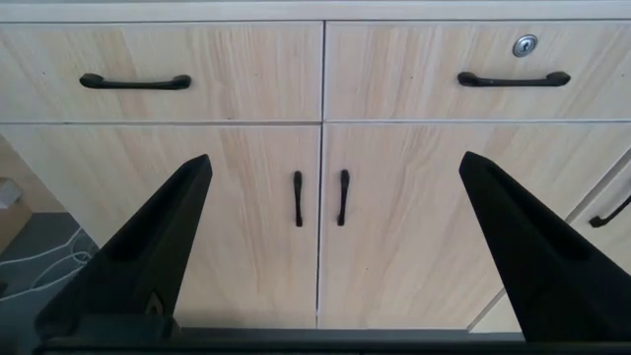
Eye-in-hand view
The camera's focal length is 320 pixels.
The depth of the spot at pixel 26,261 is one hundred sixteen centimetres.
Comparing the spot at pixel 233,112 and the spot at pixel 436,190, the more distant object is the spot at pixel 436,190.
Measured in 3D, the distance from the cabinet doors seen at 319,213 to the spot at pixel 233,112 is twenty-four centimetres.
The z-distance from the camera to the cabinet doors seen at 319,213 is fifty-six centimetres.
Of the two, the spot at pixel 171,97 and the spot at pixel 325,279, the one nearest the camera is the spot at pixel 171,97.
Of the two, the spot at pixel 245,231 and the spot at pixel 19,287, the one nearest the camera is the spot at pixel 245,231.
